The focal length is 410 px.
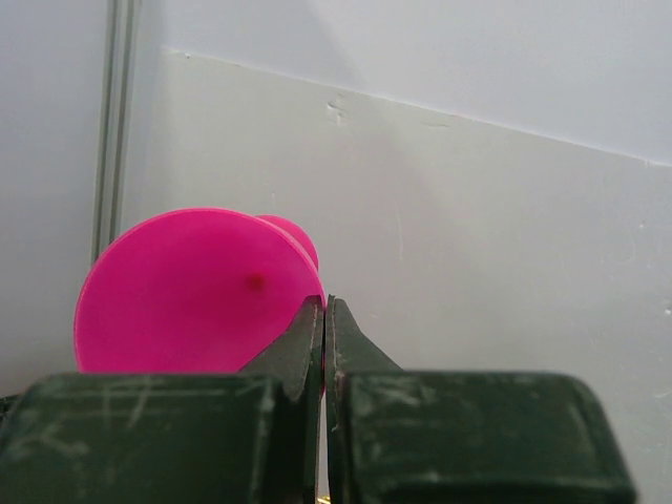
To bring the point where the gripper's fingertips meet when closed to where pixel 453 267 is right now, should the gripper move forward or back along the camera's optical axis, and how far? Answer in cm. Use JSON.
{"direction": "forward", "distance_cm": 30.9}

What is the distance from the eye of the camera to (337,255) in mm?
520

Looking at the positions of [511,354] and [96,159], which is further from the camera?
[96,159]

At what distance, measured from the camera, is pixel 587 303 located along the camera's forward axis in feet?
1.324

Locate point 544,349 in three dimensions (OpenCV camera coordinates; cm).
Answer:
(22.3, 9.6, 42.7)

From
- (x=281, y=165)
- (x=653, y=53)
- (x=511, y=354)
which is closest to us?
(x=653, y=53)

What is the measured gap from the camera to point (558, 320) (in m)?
0.418

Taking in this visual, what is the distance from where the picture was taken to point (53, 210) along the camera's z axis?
61.8 cm

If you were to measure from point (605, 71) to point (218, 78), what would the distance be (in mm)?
448

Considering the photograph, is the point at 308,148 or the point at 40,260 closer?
the point at 308,148

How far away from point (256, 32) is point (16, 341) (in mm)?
587

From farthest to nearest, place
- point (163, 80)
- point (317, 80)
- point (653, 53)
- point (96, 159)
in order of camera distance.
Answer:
point (96, 159), point (163, 80), point (317, 80), point (653, 53)

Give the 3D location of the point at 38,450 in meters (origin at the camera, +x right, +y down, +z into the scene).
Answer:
(-0.022, 0.015, 0.031)

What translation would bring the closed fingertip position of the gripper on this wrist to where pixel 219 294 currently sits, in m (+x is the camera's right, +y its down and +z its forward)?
(-0.042, -0.003, 0.017)

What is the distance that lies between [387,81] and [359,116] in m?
0.049

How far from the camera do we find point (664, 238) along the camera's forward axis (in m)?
0.368

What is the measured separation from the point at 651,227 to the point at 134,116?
2.227 ft

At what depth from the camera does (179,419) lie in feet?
0.106

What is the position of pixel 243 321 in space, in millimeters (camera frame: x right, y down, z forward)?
(-36, 27, 171)

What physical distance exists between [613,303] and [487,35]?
0.957 ft

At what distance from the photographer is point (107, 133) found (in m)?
0.636

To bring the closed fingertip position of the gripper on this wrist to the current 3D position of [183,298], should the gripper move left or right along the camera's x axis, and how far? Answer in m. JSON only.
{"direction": "left", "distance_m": 0.055}

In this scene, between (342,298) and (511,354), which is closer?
(511,354)

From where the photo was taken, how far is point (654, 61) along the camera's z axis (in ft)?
1.161

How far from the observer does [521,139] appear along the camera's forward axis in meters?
0.409

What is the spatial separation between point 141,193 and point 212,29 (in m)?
0.272

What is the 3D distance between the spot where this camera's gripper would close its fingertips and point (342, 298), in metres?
0.379
